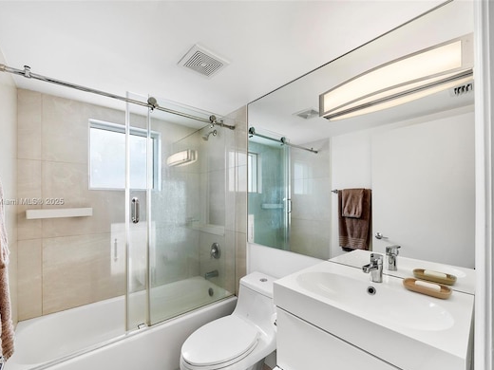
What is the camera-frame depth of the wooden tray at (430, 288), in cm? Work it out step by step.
Edge pixels: (402, 282), (451, 294)
Real size across the line of sight: about 21.3 cm
Size in the image = sqrt((451 - 402)^2 + (294 - 282)^2) = 50 px
Focal length: about 220 px
Depth = focal length * real size / size in the image = 220 * 21.3 / 50 = 93.7 cm
